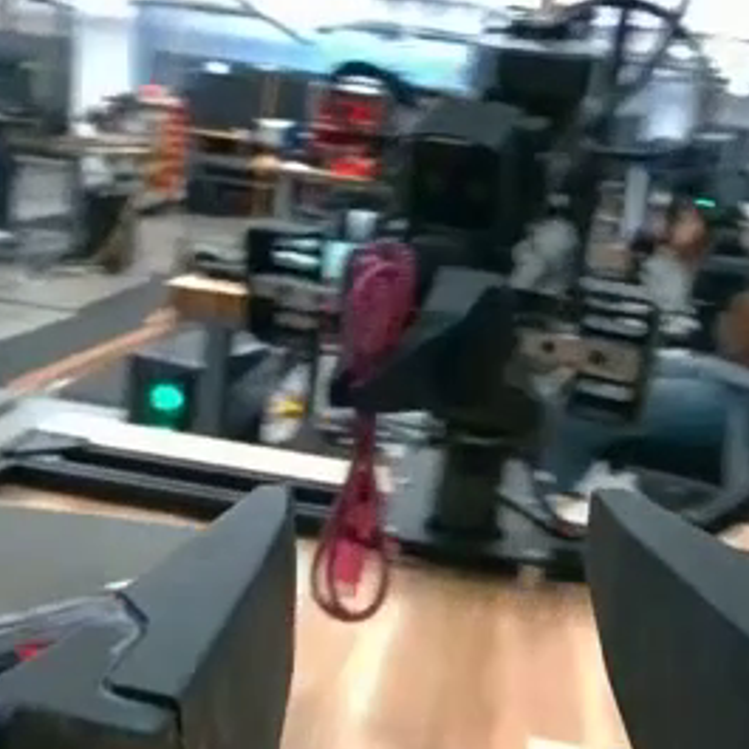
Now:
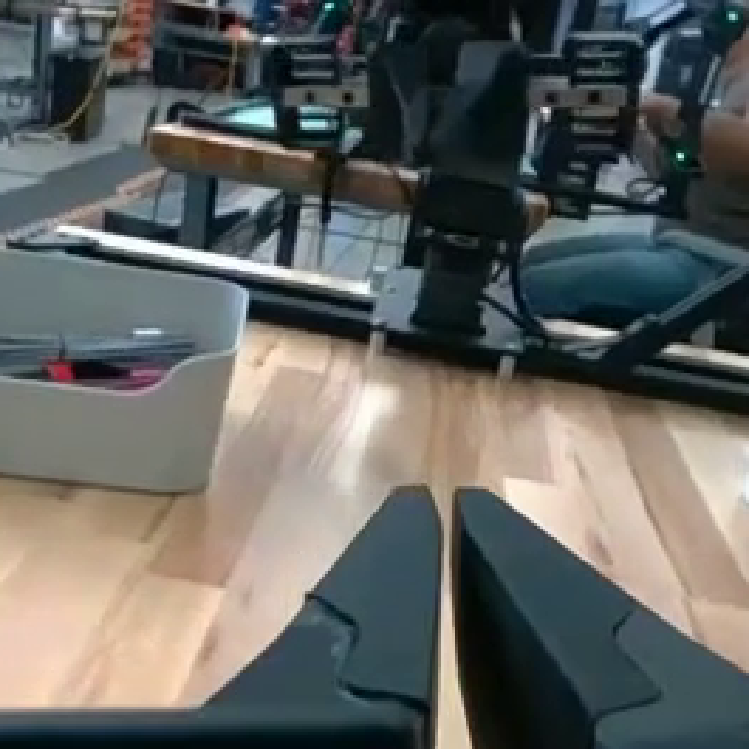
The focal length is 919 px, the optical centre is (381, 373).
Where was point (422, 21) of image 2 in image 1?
[416, 227]
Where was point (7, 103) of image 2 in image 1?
[42, 239]
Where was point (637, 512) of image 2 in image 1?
out of view
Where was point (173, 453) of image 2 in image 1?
out of view
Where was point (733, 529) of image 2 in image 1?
out of view
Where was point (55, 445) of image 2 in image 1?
out of view
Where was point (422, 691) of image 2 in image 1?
on the gripper
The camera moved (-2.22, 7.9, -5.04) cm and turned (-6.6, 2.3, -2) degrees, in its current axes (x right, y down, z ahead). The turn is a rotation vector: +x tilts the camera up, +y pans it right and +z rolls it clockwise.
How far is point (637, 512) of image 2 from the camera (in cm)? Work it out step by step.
Match in image 1: out of view, so can't triangulate
Estimated depth ≈ 55.5 cm
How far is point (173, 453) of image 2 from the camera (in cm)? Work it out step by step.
Match in image 1: out of view, so can't triangulate
Estimated depth ≈ 46.5 cm
